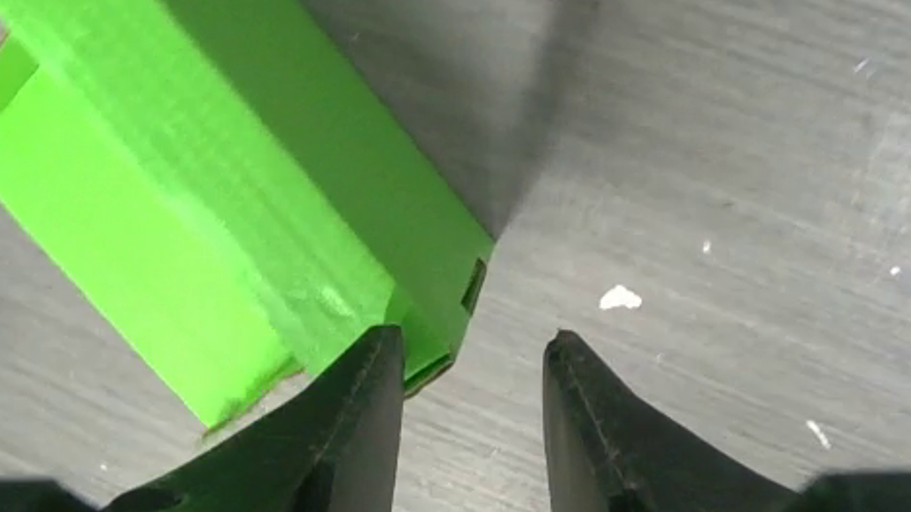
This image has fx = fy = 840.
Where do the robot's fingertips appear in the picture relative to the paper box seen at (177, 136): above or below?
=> below
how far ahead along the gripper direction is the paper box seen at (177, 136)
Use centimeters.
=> 2.7
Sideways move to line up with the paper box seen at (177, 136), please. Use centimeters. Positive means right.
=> -5.1
